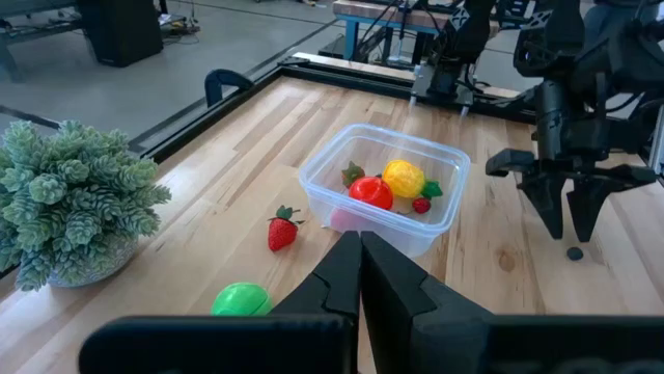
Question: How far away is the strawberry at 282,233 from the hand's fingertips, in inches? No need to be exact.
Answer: 10 inches.

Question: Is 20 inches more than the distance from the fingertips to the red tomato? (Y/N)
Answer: Y.

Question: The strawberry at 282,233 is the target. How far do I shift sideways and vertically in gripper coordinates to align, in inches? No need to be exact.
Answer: 3 inches left, 4 inches down.

